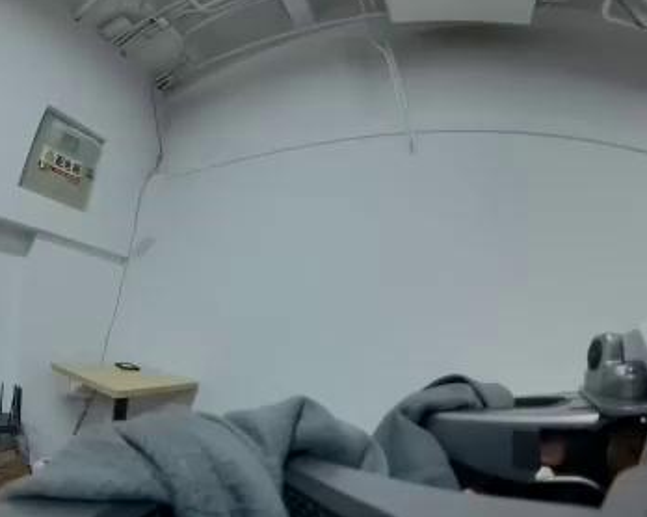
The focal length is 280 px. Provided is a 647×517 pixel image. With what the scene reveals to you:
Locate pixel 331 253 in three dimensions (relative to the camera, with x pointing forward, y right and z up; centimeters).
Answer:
(138.7, 4.1, 2.3)

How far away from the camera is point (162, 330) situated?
1.453 m

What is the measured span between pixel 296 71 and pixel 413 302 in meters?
1.614

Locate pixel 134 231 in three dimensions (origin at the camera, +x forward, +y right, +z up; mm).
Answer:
(1616, -1240, 233)

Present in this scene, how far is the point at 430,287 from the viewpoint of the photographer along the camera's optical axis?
125.6cm

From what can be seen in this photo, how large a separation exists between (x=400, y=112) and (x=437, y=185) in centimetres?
47.4

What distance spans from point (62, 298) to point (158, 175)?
1.107m

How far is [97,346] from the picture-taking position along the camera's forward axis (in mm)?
1272

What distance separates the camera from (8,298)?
0.827 metres

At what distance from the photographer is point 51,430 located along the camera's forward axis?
2.773 feet

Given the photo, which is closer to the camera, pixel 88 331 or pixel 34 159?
pixel 34 159

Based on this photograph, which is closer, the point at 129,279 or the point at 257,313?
the point at 257,313

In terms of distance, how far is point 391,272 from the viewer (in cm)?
130.8

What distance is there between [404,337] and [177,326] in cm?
122.0

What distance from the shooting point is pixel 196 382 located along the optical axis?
1.302 m

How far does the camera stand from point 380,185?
4.728ft

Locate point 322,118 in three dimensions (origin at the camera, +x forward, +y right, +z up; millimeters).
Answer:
(1634, 25, 814)

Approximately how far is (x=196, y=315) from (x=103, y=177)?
3.538ft

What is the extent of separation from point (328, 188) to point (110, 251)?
135.4cm

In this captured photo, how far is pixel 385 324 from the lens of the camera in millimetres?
1241

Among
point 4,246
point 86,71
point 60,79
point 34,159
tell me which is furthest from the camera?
point 86,71

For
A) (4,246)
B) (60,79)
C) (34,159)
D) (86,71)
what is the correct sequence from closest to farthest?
(4,246), (34,159), (60,79), (86,71)
